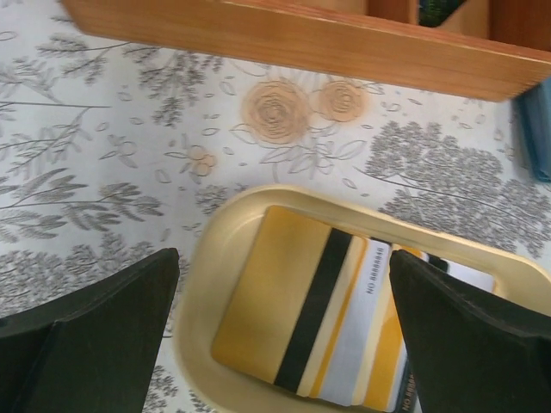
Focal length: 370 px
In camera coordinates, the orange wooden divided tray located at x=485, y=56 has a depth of 19.2 centimeters.
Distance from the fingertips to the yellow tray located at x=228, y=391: 7.7 centimeters.
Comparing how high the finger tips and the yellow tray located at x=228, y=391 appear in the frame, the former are higher.
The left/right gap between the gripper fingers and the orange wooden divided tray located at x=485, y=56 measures 10.4 centimeters right.
